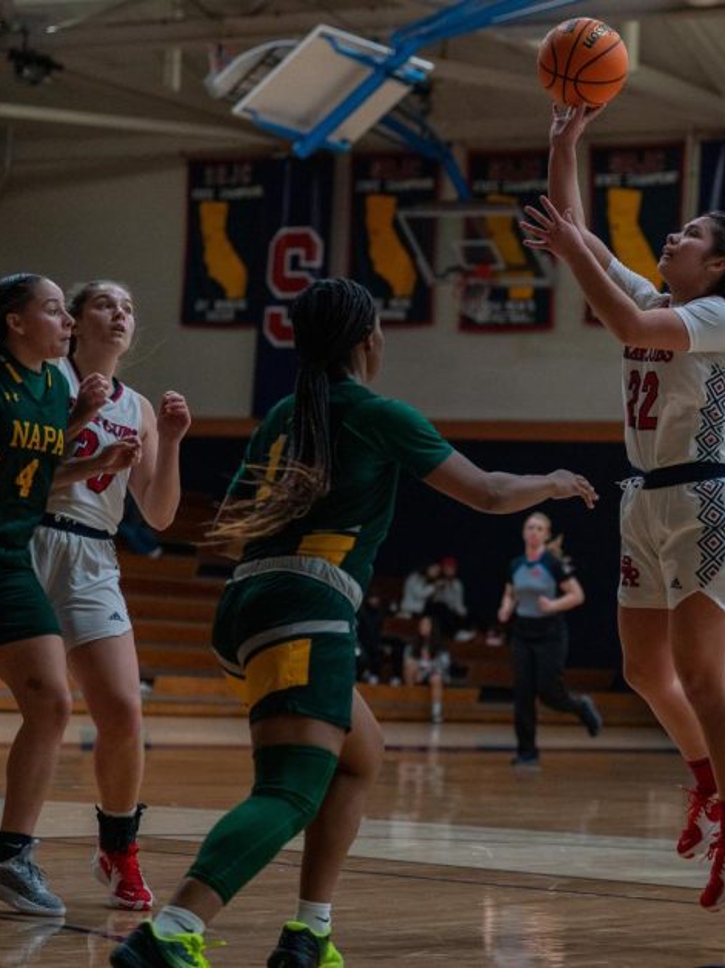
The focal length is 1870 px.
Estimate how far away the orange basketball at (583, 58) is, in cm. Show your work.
Edges: (536, 63), (629, 63)
Real size ≈ 29.8 cm
Size in pixels = 629 - 536 = 93 px
Distance = focal length * real size / size in pixels = 1870 * 29.8 / 93 = 599.2 cm
